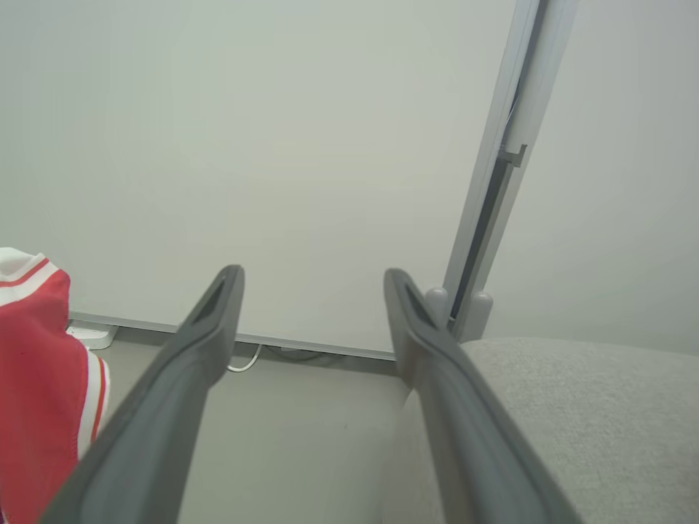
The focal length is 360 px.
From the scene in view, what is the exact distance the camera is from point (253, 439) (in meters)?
0.609

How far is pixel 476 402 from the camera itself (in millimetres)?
68

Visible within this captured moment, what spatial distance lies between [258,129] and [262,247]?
0.663ft

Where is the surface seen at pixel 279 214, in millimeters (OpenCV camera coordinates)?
(-121, -83, 609)

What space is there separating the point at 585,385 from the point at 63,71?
2.573 feet

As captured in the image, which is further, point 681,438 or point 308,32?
point 308,32

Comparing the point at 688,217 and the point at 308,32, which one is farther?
the point at 688,217

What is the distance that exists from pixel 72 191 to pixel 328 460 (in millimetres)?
652

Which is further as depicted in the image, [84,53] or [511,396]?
[84,53]

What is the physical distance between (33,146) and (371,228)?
0.603 meters

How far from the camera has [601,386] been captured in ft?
1.018

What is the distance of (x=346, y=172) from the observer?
57.8cm

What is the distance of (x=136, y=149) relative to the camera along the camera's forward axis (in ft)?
1.837

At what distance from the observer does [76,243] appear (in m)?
0.638

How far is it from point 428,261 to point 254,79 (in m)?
0.411

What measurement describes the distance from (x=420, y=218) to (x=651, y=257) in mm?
403

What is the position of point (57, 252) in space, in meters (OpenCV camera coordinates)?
(-0.576, -0.018, 0.646)

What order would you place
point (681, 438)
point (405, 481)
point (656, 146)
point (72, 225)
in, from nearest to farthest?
1. point (681, 438)
2. point (405, 481)
3. point (656, 146)
4. point (72, 225)

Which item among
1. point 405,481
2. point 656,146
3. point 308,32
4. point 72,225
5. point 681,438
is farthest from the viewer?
point 72,225

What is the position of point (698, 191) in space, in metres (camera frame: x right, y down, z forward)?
(0.548, -0.112, 0.581)

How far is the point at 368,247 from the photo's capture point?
637 mm

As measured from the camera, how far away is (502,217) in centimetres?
61.1

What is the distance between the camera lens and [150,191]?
59.2 cm
